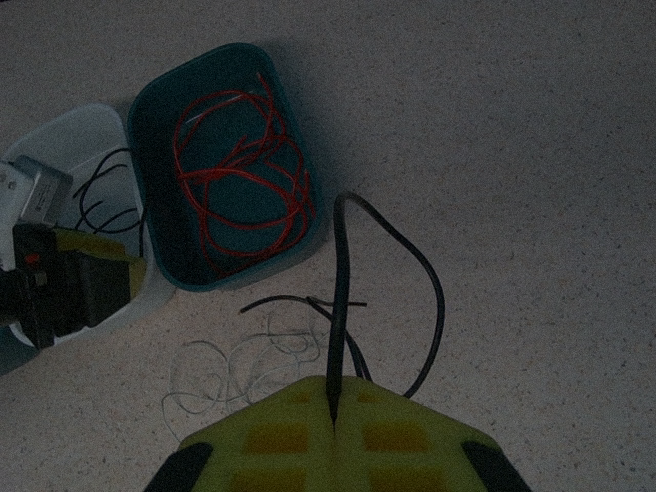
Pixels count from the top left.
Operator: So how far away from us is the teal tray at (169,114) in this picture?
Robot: 44.8cm.
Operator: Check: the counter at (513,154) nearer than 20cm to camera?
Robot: No.
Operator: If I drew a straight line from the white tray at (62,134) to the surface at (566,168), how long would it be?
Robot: 52.9cm.
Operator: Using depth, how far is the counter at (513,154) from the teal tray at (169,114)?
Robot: 36.6cm.
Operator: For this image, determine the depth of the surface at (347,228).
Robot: 39.9cm.
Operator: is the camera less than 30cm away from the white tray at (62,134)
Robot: No.
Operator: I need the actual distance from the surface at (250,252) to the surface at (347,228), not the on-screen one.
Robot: 10.1cm.
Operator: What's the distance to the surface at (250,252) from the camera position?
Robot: 40.7cm.
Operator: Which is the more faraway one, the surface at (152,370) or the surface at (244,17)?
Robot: The surface at (244,17).
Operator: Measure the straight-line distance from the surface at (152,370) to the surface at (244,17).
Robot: 43.3cm.
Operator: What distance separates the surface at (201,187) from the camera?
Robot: 44.4cm.
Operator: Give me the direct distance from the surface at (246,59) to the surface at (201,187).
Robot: 14.3cm.
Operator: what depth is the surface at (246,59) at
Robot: 41.9cm.
